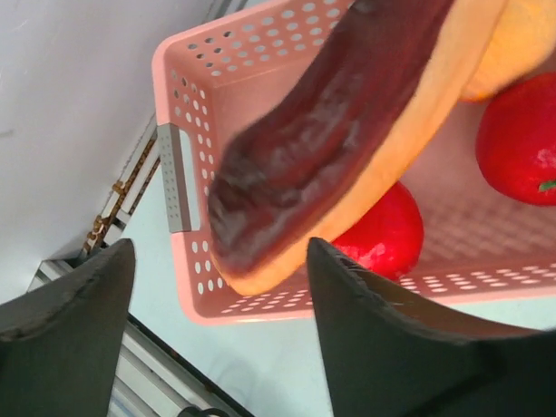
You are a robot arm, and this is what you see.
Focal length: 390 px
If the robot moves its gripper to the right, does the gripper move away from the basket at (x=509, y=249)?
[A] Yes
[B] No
[B]
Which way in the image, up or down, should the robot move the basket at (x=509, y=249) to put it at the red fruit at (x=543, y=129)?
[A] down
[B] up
[B]
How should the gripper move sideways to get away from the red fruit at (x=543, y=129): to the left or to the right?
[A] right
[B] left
[B]
